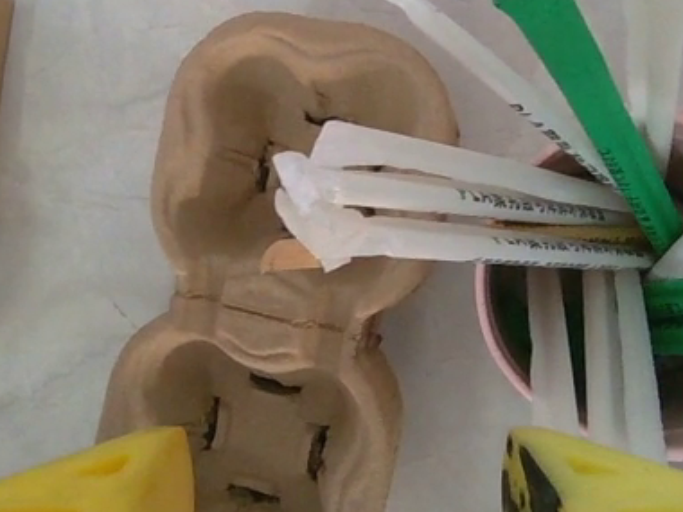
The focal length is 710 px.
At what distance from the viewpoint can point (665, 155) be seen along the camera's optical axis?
7.81 inches

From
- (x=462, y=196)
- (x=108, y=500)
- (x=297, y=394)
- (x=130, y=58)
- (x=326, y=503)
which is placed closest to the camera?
(x=108, y=500)

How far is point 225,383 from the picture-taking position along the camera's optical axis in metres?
0.29

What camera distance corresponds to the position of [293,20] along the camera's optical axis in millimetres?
251

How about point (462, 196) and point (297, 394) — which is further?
point (297, 394)

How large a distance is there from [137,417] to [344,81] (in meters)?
0.14

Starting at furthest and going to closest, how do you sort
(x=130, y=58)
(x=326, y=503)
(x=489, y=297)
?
1. (x=130, y=58)
2. (x=326, y=503)
3. (x=489, y=297)

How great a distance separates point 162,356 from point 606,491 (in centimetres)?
21.3

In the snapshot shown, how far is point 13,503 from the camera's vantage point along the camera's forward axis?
0.239ft

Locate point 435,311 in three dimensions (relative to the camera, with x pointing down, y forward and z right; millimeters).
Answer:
(25, 323, 43)

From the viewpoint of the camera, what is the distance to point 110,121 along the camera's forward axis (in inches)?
14.41

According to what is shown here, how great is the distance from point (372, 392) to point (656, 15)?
146 mm

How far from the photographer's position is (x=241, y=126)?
0.900ft

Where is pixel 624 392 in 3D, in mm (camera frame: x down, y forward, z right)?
(37, 197, 77)

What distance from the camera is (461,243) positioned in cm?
16.5

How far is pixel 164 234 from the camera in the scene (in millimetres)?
260

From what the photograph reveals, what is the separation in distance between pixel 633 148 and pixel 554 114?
0.078ft

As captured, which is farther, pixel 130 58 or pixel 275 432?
pixel 130 58

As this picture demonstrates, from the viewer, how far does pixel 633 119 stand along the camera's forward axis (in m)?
0.19

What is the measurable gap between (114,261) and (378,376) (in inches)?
6.94

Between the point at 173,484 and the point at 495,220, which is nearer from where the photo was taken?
the point at 173,484

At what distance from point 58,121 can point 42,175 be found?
30 mm

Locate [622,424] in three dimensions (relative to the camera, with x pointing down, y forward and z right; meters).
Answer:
(0.044, 0.189, 0.074)
